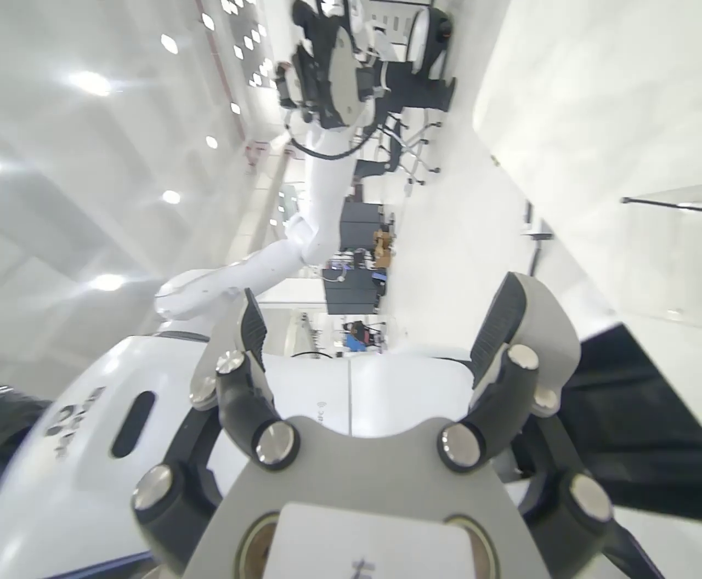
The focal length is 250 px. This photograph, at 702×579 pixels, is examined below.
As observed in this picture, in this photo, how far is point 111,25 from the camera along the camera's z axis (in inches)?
128.73

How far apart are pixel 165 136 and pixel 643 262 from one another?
5847mm

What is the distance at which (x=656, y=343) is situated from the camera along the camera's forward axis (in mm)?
205

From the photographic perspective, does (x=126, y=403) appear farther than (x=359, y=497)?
Yes

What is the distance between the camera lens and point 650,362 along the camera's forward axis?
51.2 cm

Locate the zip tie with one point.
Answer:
(659, 203)

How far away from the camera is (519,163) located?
37.4 cm

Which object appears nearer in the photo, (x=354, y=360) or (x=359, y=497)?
(x=359, y=497)

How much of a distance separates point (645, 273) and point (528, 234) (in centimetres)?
110.7

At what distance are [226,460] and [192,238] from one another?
5600 millimetres

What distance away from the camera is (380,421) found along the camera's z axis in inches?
12.90

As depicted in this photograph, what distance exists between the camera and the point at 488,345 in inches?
3.44

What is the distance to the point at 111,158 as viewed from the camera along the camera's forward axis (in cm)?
343.5

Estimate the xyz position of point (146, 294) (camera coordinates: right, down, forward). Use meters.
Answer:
(-3.727, 0.399, 4.036)

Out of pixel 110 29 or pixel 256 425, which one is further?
pixel 110 29

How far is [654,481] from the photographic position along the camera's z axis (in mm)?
450

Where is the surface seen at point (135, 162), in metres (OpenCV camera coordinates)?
(-3.602, -1.645, 3.723)

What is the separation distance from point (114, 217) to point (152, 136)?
1.464 m
